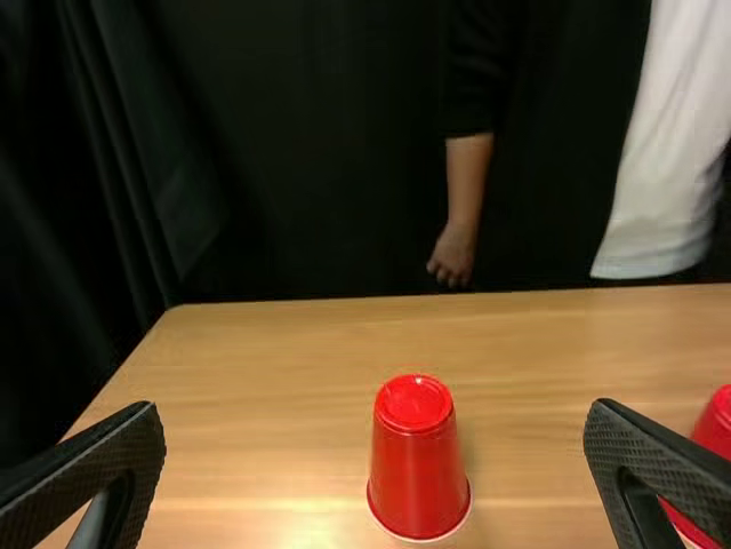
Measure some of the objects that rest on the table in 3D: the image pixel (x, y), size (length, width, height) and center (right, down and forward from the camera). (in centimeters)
- red plastic cup: [418, 488], [7.4, 7.3, 11.2], [4.2, 15.7, 36.8] cm

